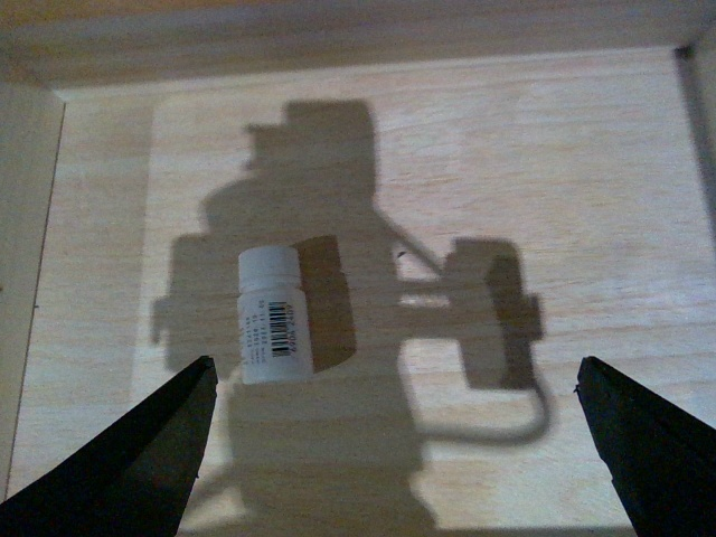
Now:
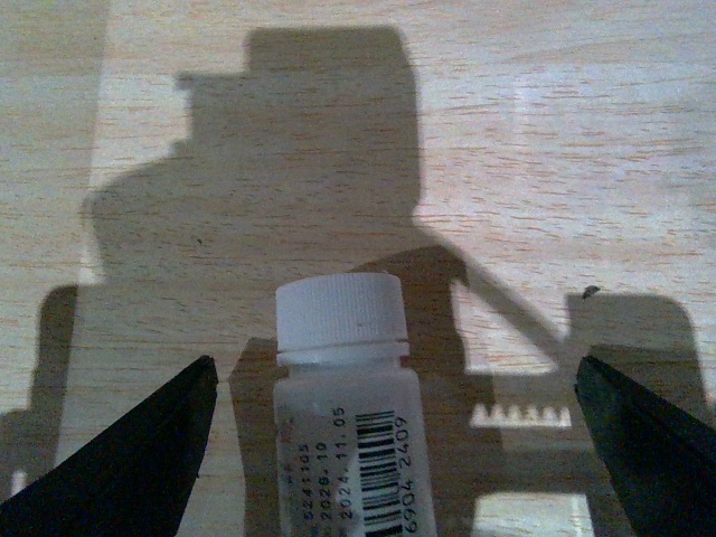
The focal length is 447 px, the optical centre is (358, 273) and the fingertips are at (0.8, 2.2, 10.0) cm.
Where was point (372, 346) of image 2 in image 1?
[277, 276]
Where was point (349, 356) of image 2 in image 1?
[267, 281]
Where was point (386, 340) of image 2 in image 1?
[284, 274]
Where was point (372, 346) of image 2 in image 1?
[277, 276]
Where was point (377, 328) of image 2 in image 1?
[279, 269]
